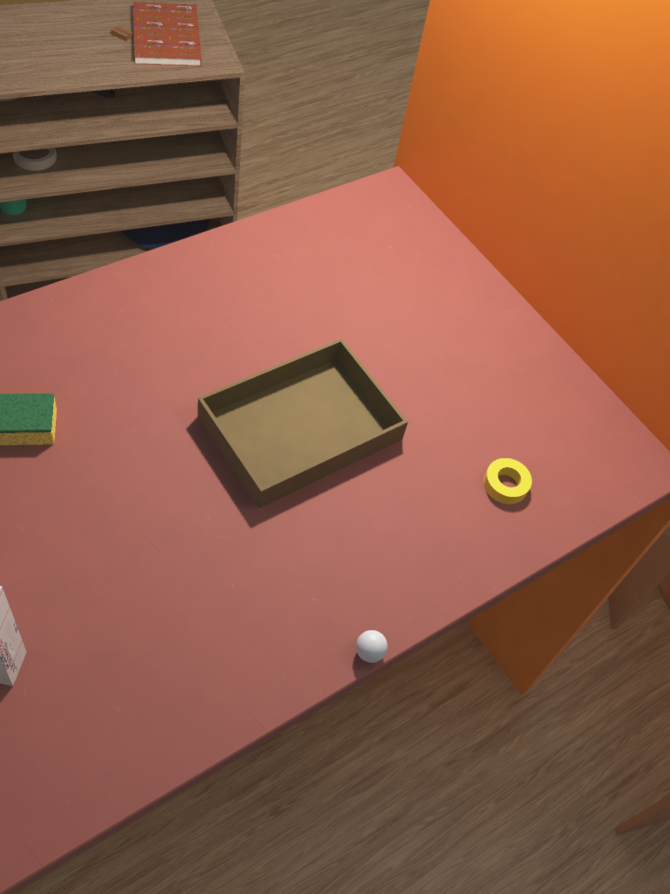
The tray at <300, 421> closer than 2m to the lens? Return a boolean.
True
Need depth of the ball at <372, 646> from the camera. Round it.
Approximately 1.1m.
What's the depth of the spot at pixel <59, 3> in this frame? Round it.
Approximately 2.1m.
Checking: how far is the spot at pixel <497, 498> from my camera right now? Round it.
Approximately 1.2m.
